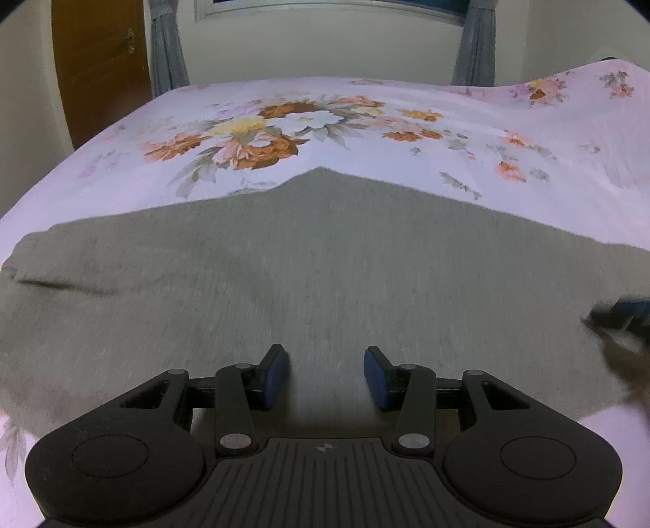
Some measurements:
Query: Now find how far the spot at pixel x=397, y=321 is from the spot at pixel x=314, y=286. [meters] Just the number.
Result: 0.06
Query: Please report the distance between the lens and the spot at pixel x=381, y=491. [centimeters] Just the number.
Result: 5
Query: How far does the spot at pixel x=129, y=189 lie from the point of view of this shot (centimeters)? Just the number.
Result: 32
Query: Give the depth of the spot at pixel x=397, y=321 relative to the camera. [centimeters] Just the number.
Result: 17
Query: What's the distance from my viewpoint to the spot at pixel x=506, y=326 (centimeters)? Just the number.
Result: 17
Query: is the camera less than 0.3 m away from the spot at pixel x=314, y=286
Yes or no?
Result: Yes.
